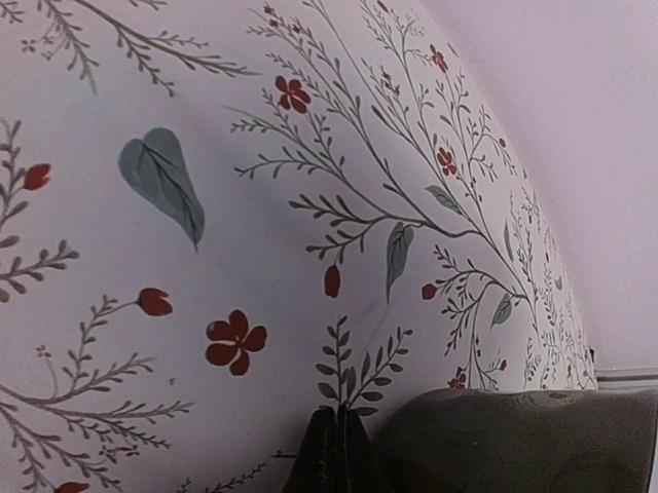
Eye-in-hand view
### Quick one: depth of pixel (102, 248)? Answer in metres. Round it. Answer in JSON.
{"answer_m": 0.07}

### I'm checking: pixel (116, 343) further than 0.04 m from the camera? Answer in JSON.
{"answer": true}

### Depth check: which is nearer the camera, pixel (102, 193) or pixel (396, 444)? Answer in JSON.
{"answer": "pixel (102, 193)"}

